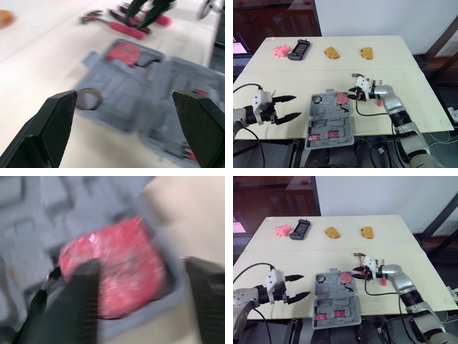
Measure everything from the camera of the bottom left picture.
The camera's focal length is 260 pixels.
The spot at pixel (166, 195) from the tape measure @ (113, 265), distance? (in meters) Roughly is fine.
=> 0.08 meters
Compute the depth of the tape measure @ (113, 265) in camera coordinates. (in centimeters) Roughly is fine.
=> 15 centimeters
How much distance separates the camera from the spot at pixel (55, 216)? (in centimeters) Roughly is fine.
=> 19 centimeters
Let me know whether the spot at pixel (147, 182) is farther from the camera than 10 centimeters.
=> yes
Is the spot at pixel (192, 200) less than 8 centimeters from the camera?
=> no
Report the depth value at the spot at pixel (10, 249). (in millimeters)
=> 179 millimeters
